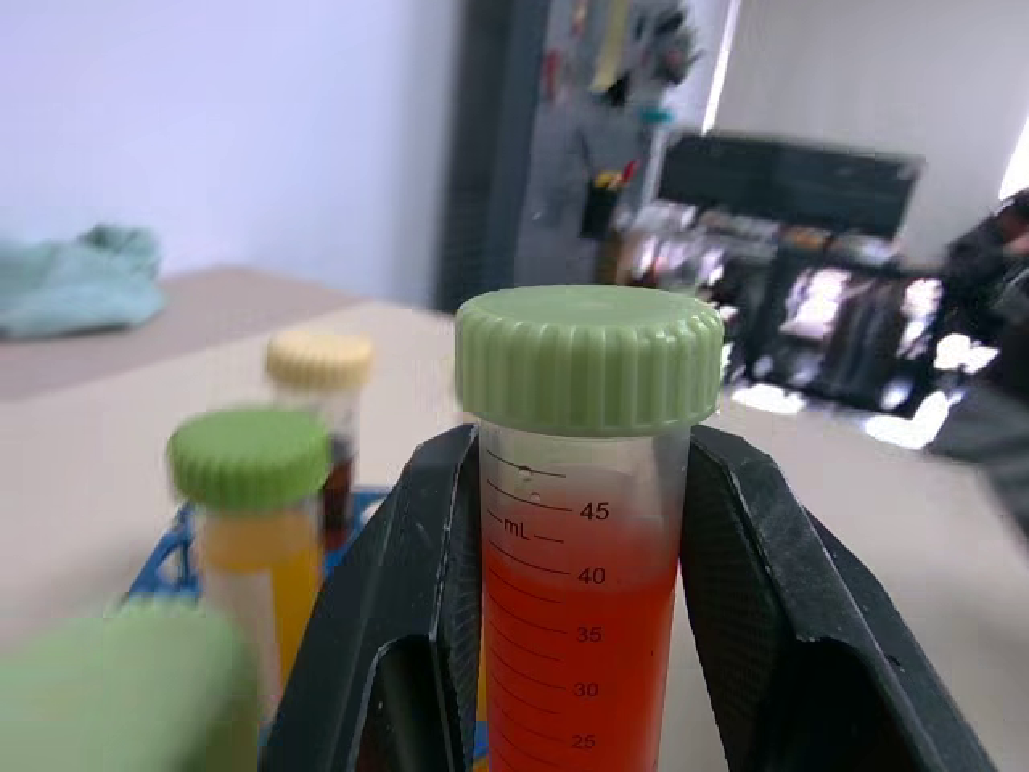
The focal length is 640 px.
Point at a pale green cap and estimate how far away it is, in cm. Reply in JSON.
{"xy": [587, 361], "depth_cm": 6.9}
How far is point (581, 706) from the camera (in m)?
0.09
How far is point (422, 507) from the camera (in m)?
0.07
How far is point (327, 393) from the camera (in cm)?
21.2
